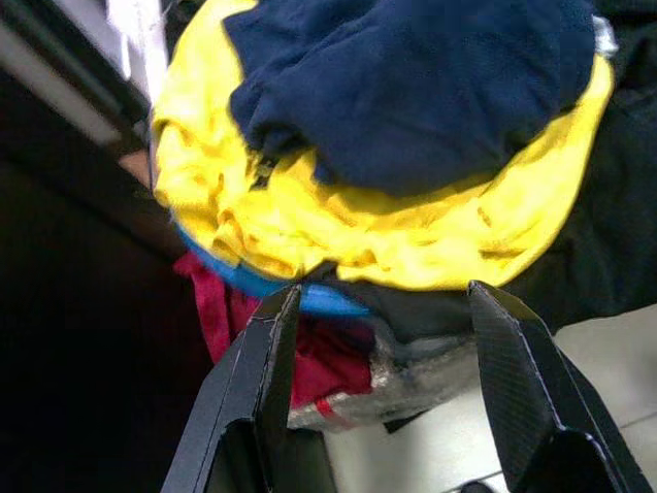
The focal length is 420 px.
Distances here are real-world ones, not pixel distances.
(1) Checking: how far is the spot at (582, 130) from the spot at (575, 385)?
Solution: The distance is about 15.4 cm.
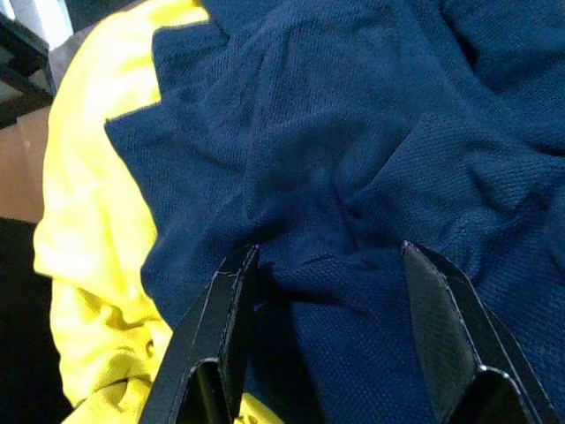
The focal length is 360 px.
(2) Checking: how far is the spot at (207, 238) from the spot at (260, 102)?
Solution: The distance is about 4.8 cm.
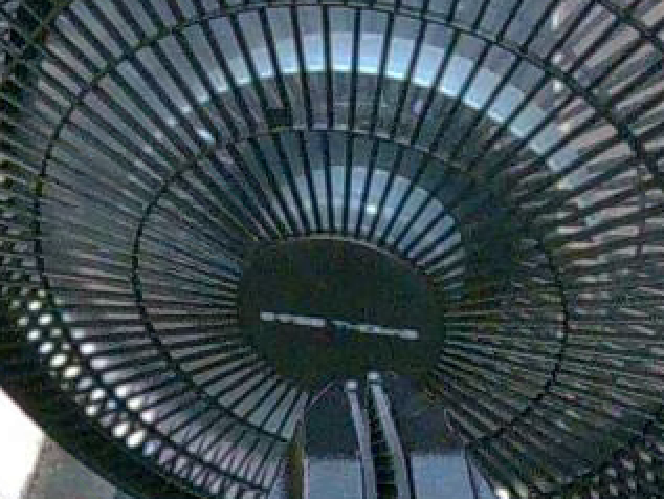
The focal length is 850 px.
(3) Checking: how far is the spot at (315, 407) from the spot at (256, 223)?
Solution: The distance is about 17.9 cm.
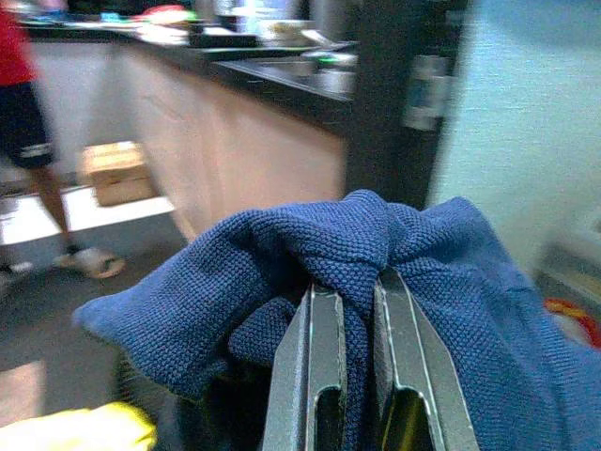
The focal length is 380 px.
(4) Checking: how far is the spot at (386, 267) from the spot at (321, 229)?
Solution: The distance is about 1.8 cm.
